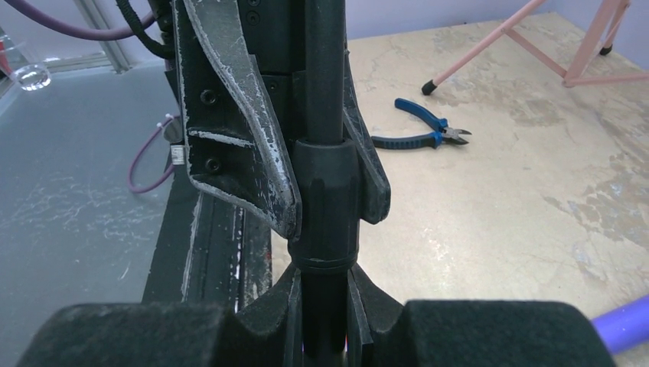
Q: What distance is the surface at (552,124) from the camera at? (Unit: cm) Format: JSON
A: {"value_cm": 53.0}
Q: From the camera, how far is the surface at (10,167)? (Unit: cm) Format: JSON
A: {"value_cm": 56.0}
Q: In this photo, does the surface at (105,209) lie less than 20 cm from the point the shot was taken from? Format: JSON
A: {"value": false}
